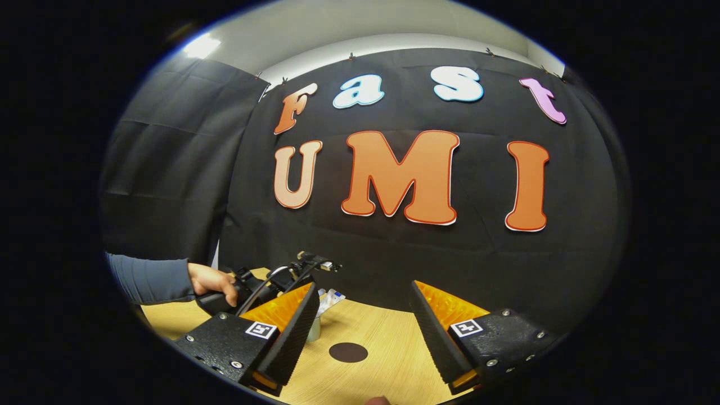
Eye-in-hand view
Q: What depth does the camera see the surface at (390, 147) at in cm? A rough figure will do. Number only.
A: 52
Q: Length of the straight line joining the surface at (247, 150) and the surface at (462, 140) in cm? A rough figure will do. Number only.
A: 102
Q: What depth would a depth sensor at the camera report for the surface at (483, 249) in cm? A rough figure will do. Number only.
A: 41
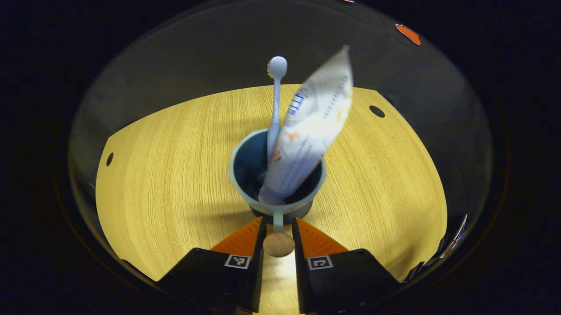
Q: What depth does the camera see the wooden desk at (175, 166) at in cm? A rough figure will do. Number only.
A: 24
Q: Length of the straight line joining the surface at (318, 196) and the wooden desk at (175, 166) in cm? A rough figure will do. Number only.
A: 29
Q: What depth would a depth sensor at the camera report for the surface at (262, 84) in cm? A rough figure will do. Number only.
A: 35
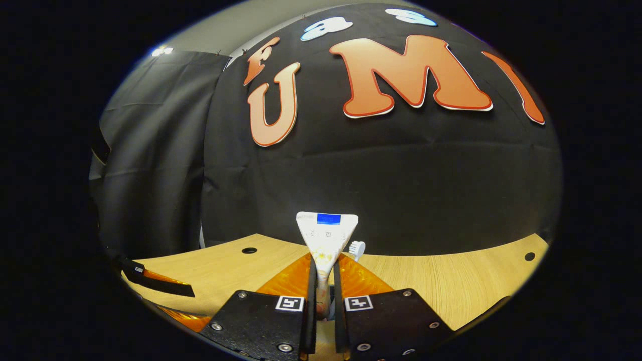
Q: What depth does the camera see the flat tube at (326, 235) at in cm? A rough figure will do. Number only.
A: 13
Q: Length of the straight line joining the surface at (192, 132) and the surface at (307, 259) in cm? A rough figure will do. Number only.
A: 86
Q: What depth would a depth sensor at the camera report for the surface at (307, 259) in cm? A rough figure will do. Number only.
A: 12
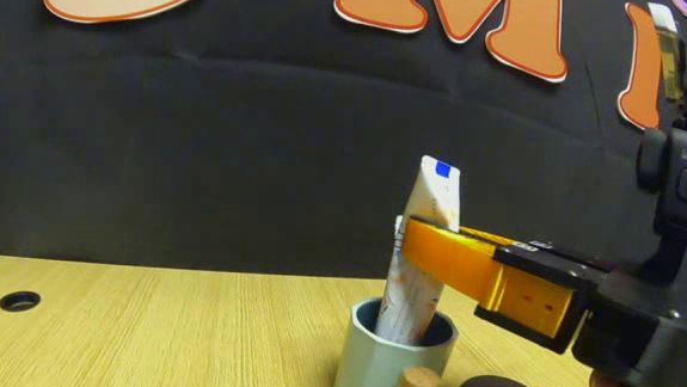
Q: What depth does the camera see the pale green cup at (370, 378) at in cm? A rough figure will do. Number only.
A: 24
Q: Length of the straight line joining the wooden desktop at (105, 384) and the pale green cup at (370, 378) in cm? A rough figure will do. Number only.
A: 23
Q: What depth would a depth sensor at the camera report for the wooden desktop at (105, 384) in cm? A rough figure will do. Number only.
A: 25
